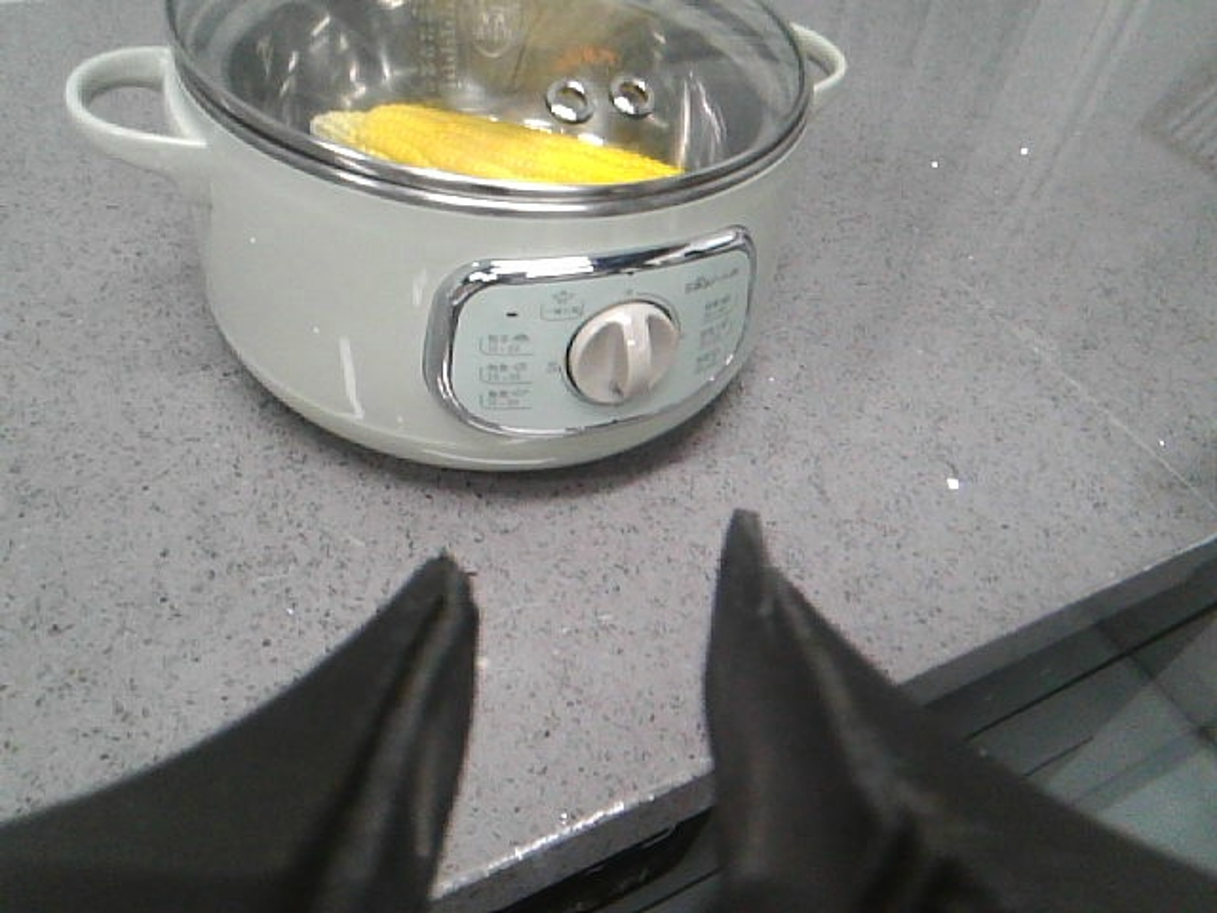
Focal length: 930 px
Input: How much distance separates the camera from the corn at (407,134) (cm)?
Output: 38.4 cm
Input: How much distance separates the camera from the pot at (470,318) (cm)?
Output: 29.4 cm
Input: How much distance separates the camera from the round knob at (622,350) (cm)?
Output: 30.8 cm
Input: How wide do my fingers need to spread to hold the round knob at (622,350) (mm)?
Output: 39 mm
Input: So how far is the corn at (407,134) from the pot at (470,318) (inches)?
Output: 5.1 in
